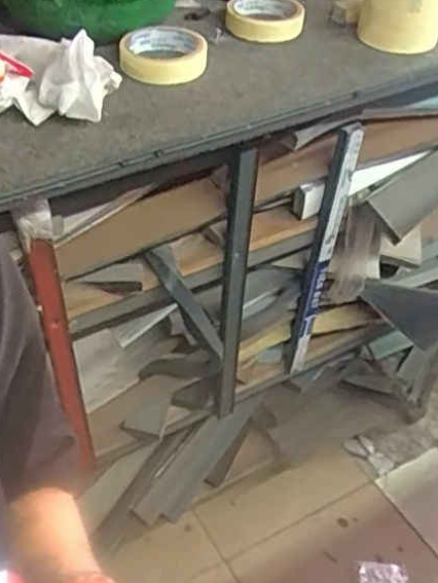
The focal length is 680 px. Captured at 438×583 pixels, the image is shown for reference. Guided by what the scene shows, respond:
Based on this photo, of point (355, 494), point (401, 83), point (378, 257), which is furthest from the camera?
point (355, 494)

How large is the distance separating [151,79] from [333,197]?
1.047ft

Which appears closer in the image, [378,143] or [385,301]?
[378,143]

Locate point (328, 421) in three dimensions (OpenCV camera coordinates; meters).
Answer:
(0.236, 0.282, 1.479)

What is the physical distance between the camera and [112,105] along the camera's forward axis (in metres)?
0.657

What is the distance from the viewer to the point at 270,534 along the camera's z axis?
1469mm

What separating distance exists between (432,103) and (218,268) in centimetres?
36.4

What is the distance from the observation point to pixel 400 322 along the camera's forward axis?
3.863 feet

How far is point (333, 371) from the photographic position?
1534 millimetres

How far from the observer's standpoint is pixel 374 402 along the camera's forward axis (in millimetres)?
1481

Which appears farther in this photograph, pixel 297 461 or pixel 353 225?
pixel 297 461

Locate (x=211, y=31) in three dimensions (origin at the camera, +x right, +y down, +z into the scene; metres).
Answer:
(-0.010, -0.296, 0.783)

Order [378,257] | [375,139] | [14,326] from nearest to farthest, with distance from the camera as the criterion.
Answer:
[14,326]
[375,139]
[378,257]

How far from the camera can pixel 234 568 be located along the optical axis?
4.655 ft

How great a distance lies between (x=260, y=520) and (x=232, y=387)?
521 millimetres

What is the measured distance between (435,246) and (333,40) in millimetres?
520

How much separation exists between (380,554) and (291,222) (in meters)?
0.859

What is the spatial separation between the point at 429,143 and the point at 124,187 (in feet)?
1.616

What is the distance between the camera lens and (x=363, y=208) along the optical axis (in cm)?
94.6

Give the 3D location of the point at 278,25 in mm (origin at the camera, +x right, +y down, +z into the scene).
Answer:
(67, -304, 789)

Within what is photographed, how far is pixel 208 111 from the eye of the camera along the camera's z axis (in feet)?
2.215

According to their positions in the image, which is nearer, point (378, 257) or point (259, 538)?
point (378, 257)

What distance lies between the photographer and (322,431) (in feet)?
4.772
